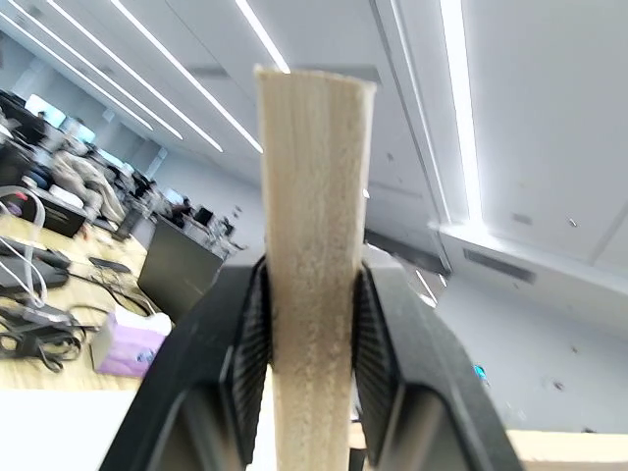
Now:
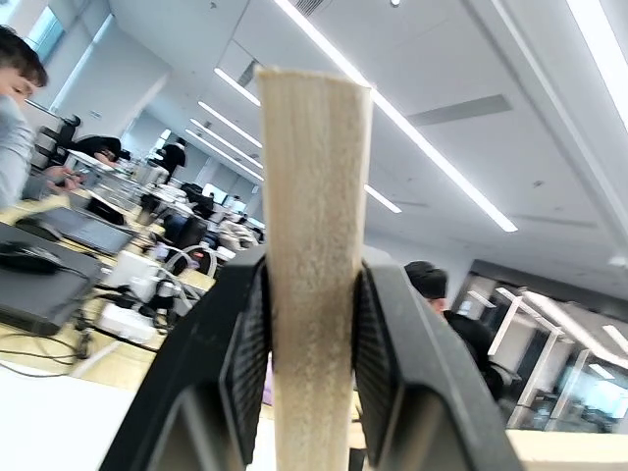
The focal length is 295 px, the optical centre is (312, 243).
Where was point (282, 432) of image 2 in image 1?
on the gripper
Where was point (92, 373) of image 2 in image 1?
out of view
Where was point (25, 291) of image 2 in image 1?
out of view
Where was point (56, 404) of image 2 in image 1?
out of view
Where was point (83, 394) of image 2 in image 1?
out of view
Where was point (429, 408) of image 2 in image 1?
on the gripper
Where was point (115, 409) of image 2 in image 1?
out of view
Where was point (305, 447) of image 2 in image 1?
moved
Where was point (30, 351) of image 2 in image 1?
out of view
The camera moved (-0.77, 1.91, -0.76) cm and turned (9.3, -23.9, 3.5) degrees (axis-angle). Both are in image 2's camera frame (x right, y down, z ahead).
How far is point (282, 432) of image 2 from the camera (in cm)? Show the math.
Match in image 1: it moves with the camera, so can't triangulate
Depth ≈ 9.0 cm
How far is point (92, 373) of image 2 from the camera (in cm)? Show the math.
Match in image 1: out of view, so can't triangulate
Depth ≈ 40.4 cm
